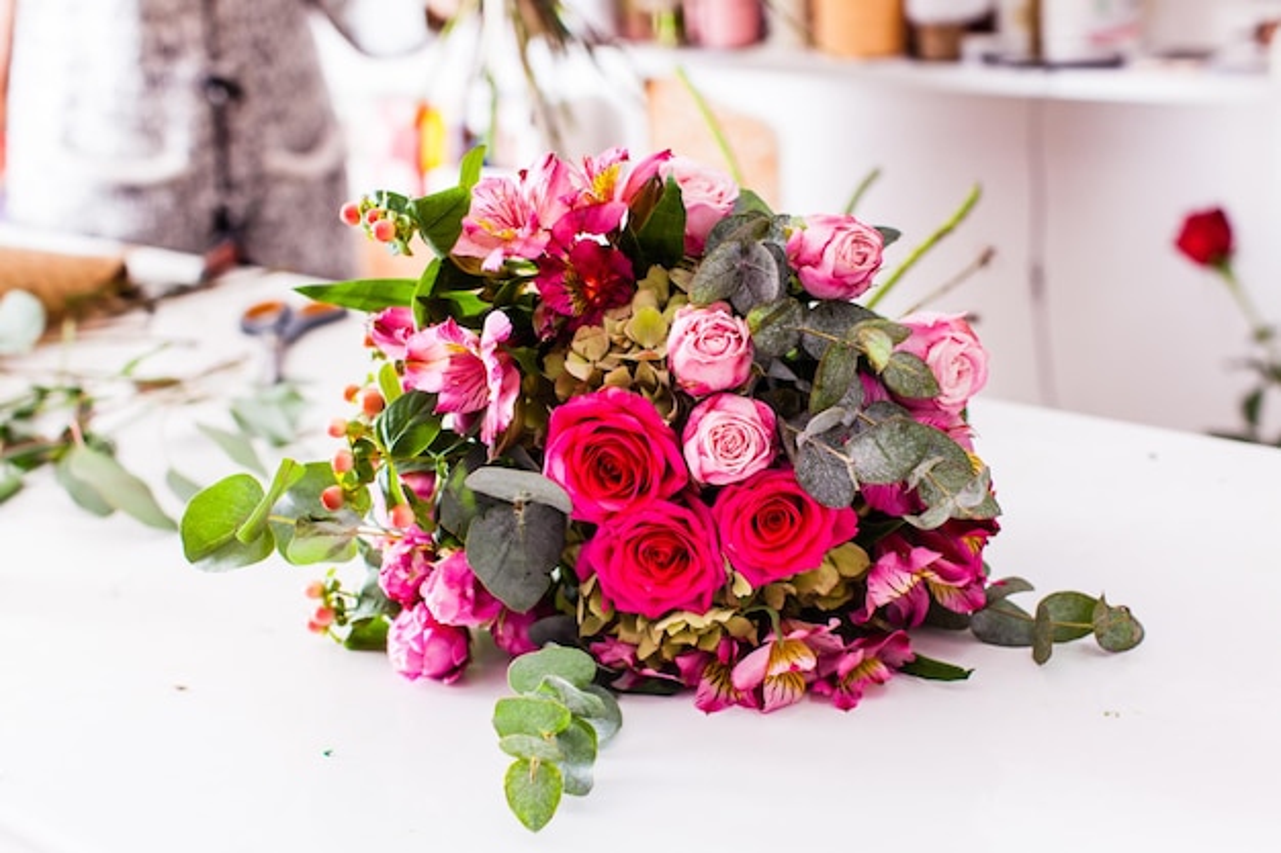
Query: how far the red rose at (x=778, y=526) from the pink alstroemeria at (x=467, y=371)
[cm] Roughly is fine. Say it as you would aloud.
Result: Fourteen centimetres.
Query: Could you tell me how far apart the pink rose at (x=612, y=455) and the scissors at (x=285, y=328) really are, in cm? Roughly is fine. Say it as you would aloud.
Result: Sixty centimetres.
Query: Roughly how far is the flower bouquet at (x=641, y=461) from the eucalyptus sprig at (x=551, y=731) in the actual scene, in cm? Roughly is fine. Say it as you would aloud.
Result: Eleven centimetres.
